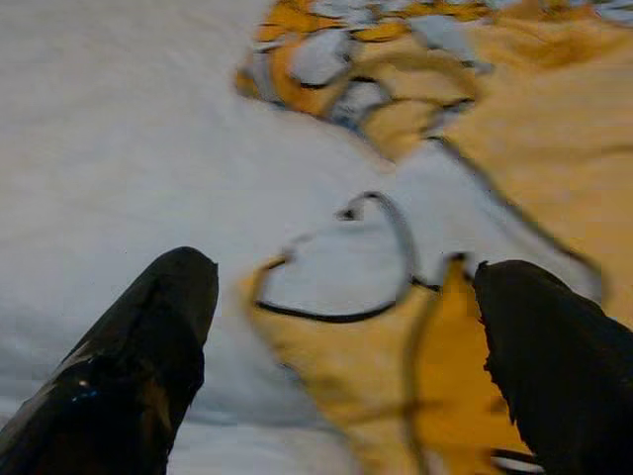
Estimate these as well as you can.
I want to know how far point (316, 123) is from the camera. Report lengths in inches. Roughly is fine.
18 in

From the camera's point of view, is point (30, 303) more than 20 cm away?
yes

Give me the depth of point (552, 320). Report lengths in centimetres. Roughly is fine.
7 cm

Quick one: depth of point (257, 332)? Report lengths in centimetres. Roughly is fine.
29 cm

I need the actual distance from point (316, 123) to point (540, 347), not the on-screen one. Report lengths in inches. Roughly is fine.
16 in

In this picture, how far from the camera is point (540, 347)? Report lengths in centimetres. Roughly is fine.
8 cm

